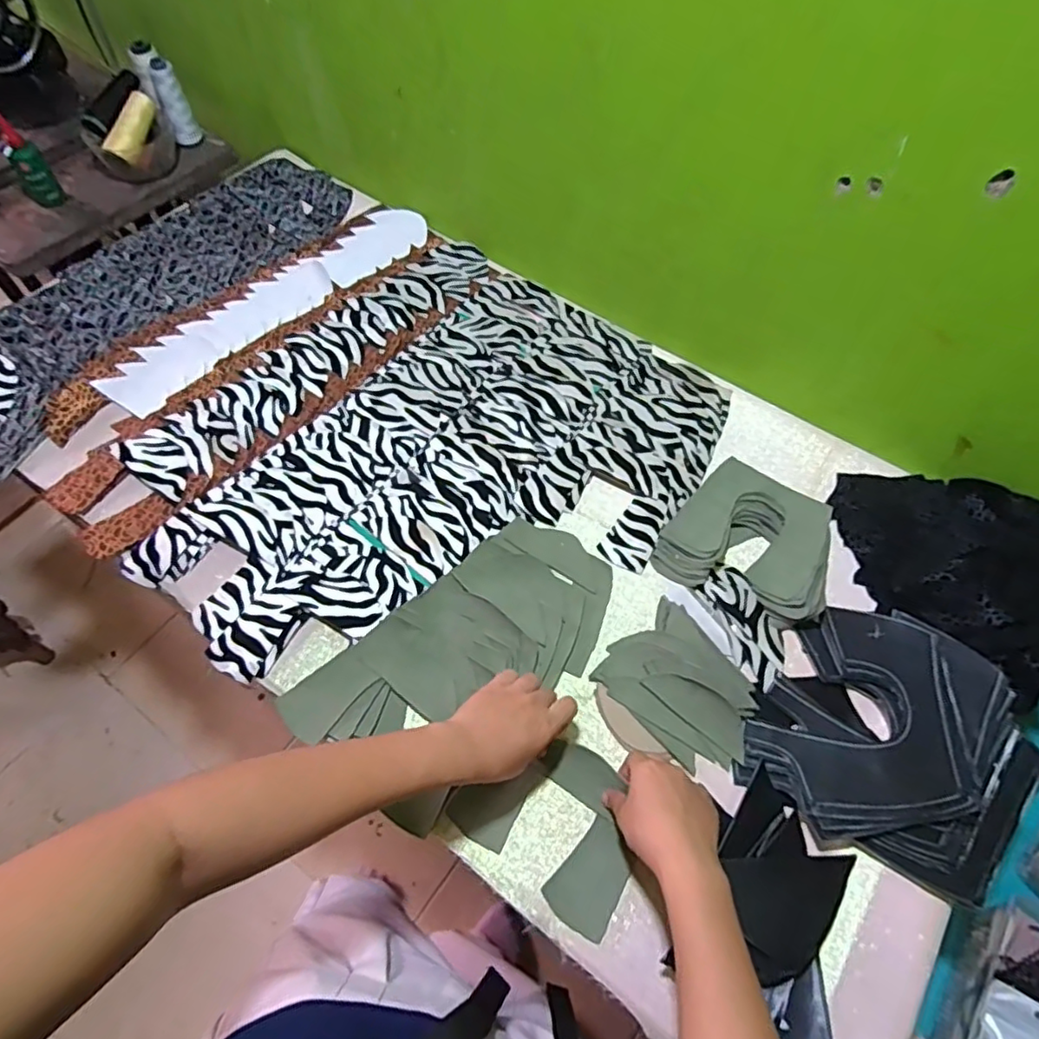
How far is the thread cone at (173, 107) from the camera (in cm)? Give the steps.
Edges: (153, 57), (195, 147)
Physical size ≈ 15.4 cm
Apparent size = √((195 - 153)² + (147 - 57)²) = 99 px
Focal length ≈ 620 px
Depth = focal length · physical size / apparent size = 620 · 15.4 / 99 = 96.4 cm
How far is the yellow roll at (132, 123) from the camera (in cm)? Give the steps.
Edges: (148, 96), (116, 157)
Physical size ≈ 10.3 cm
Apparent size = √((148 - 116)² + (157 - 96)²) = 69 px
Depth = focal length · physical size / apparent size = 620 · 10.3 / 69 = 92.6 cm
